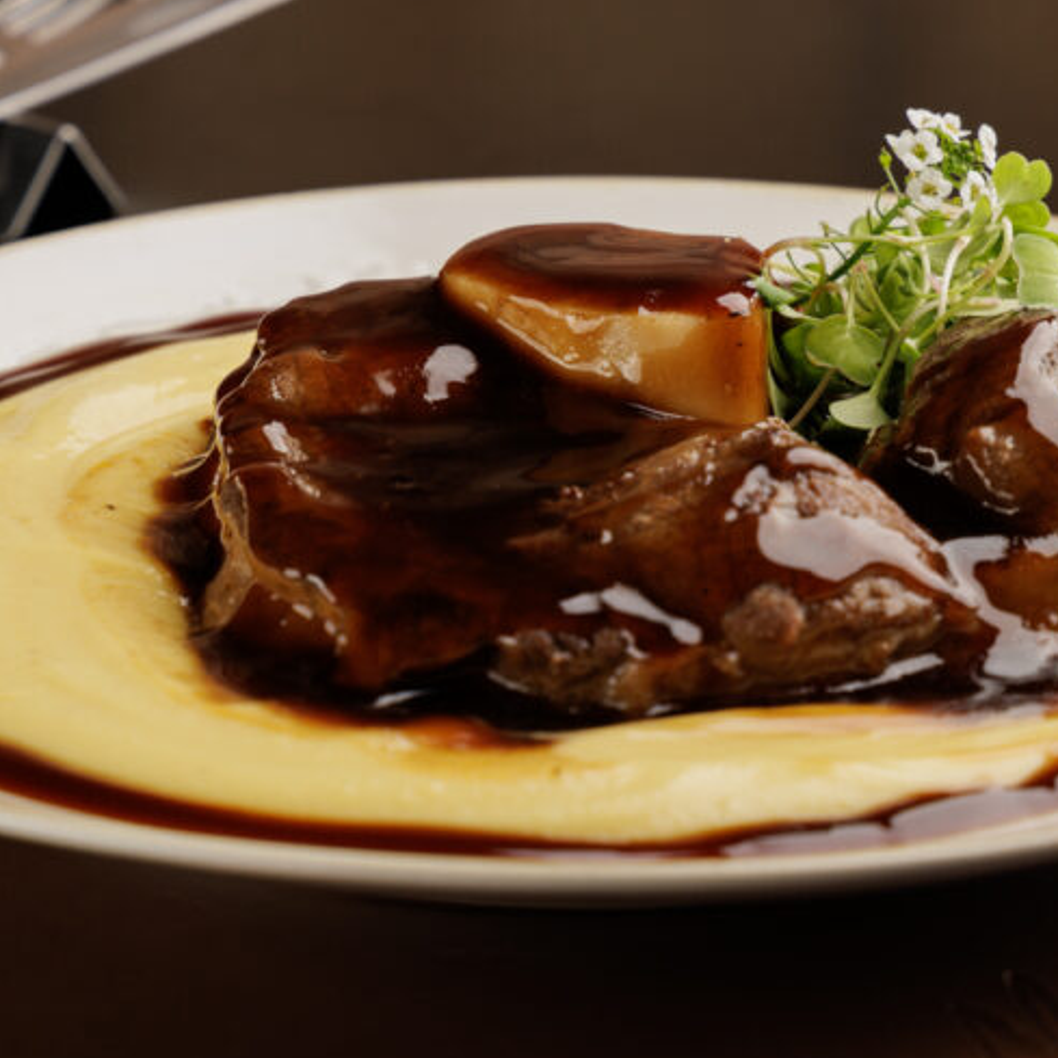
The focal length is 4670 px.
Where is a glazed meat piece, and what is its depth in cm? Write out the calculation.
Position in the image: (537, 531)
Endpoints: (206, 464), (981, 624)
Apparent span = sqrt((981 - 206)^2 + (624 - 464)^2) = 791 px
Physical span ≈ 10.1 cm
Depth = focal length * physical span / apparent span = 4670 * 10.1 / 791 = 59.6 cm
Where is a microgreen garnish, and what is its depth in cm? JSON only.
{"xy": [922, 275], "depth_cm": 67.3}
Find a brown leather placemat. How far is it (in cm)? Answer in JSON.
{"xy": [561, 1017], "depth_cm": 55.4}
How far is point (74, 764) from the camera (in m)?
0.566
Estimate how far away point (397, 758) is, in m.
0.569
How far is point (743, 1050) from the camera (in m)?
0.547
